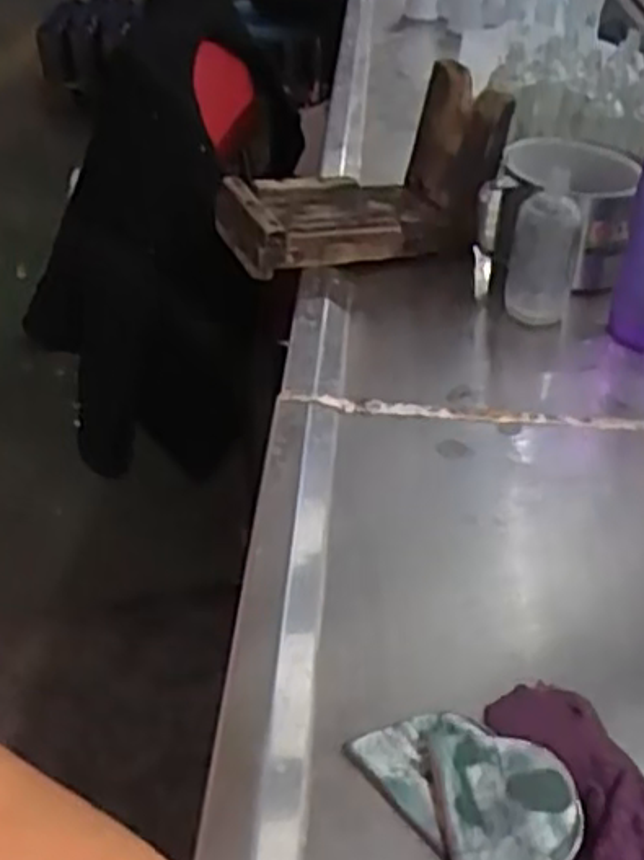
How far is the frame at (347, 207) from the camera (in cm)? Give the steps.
Opposite edges: (231, 252), (513, 98)
Real span ≈ 29.0 cm
Span in pixels = sqrt((513 - 231)^2 + (252 - 98)^2) = 321 px
Focal length ≈ 970 px
Depth = focal length * real span / span in pixels = 970 * 29.0 / 321 = 87.6 cm
